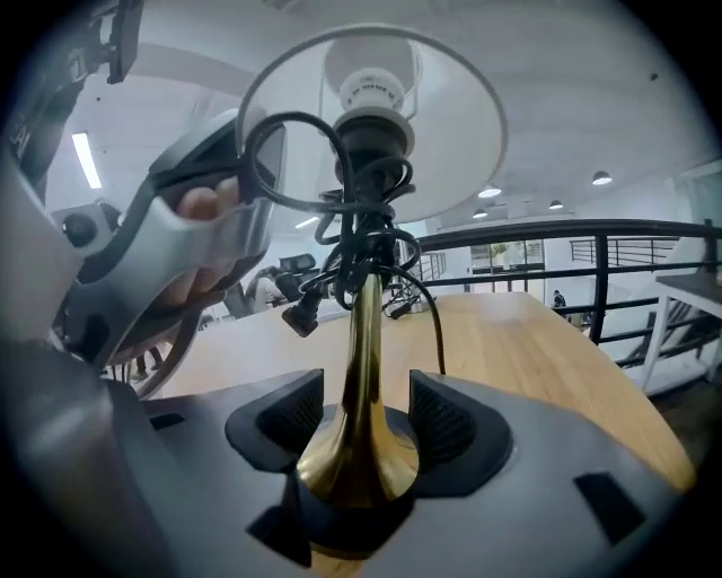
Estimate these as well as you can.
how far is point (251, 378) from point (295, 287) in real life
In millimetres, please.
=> about 1405 mm
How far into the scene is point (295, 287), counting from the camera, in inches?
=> about 63.2 in
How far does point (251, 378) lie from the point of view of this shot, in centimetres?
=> about 28.2 cm
